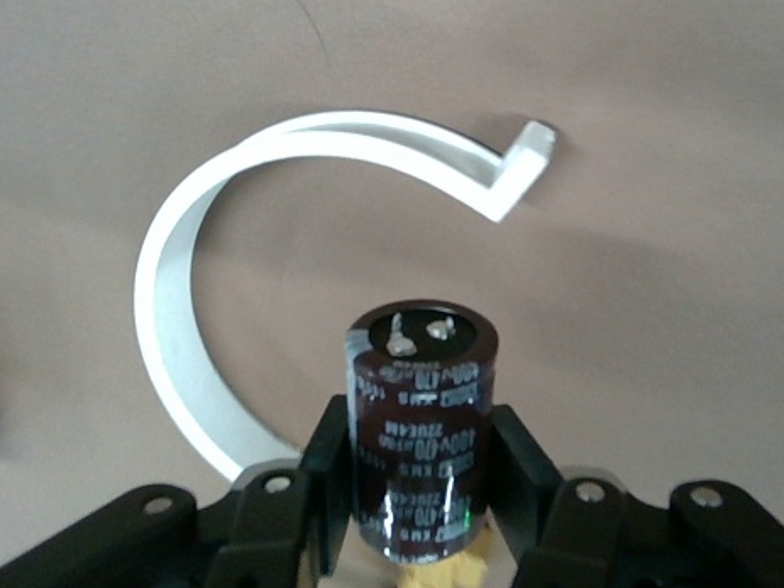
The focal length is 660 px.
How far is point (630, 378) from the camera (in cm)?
23.5
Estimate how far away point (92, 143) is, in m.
0.23
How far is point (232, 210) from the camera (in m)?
0.23
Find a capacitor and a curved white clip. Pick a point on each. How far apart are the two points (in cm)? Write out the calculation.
Capacitor: at (420, 356), depth ≈ 12.3 cm
Curved white clip: at (488, 182), depth ≈ 19.2 cm
Gap across the image ≈ 3.8 cm
Depth gap = 19.2 − 12.3 = 6.9 cm
Total distance = √(gap across the image² + depth gap²) = √(3.8² + 6.9²) = 7.9 cm
